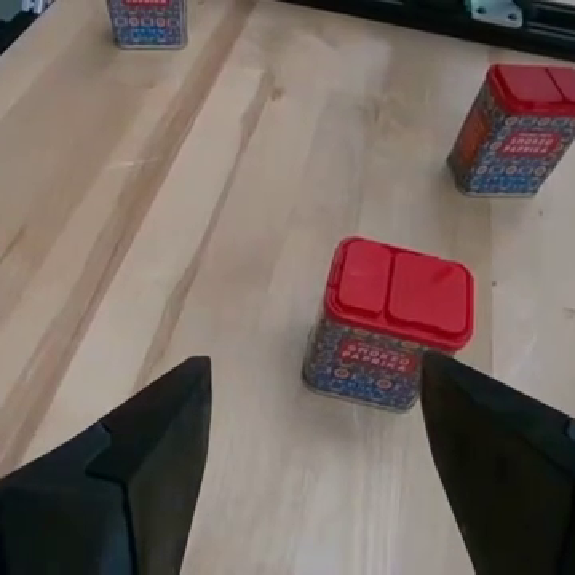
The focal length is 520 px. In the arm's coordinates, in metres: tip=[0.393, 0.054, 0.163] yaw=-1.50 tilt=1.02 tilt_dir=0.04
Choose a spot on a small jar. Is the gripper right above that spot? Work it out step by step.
Small jar: pixel (398, 302)
Going straight down, the gripper lands at: (267, 546)
Offset right in the image ≈ 0.052 m
Offset up in the image ≈ 0.082 m
Image right, in the arm's axes = (cos(yaw), sin(yaw)) = (cos(-1.50), sin(-1.50)) = (0.071, -0.997)
Image up, in the arm's axes = (-sin(yaw), cos(yaw)) = (0.997, 0.071)
Move = offset right * image right + offset up * image up = 0.052 * (0.071, -0.997) + 0.082 * (0.997, 0.071) = (0.085, -0.046) m
Goal = tip + move = (0.393, 0.054) + (0.085, -0.046) = (0.478, 0.008) m
Distance to move = sqrt(0.085^2 + (-0.046)^2) = 0.097 m
Lined up (within 0.02 m)? 0.097 >= 0.02, so no
